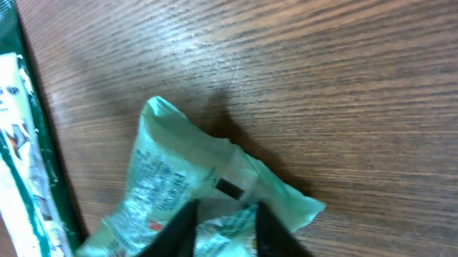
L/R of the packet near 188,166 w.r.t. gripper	Left.
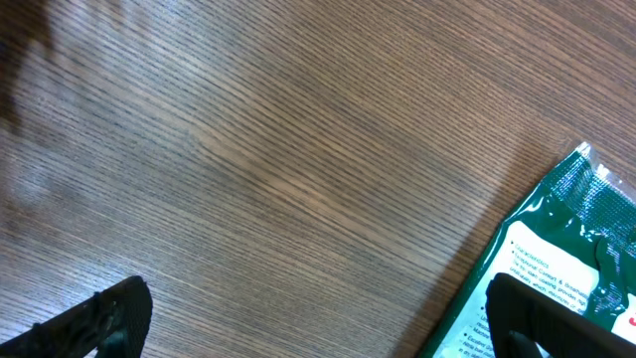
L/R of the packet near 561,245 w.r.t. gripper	Right.
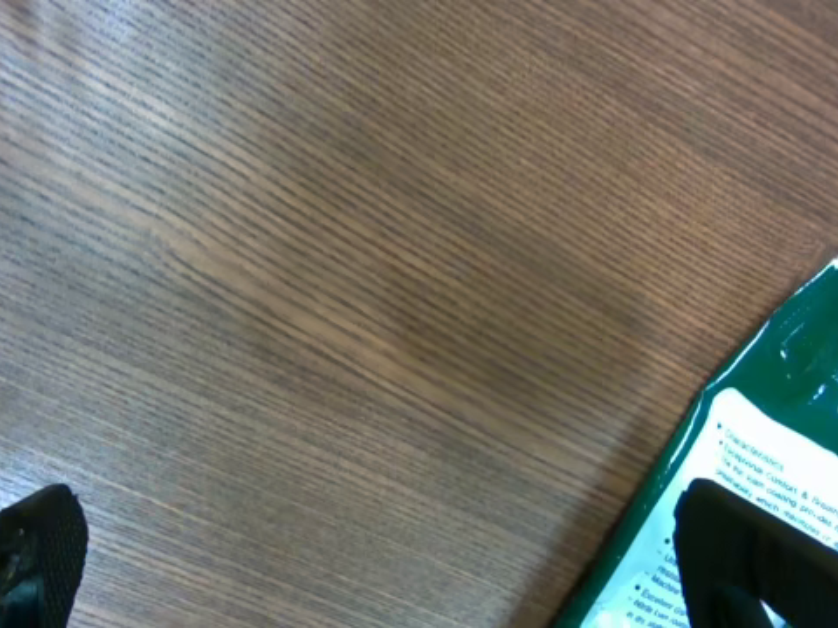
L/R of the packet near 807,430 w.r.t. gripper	Right.
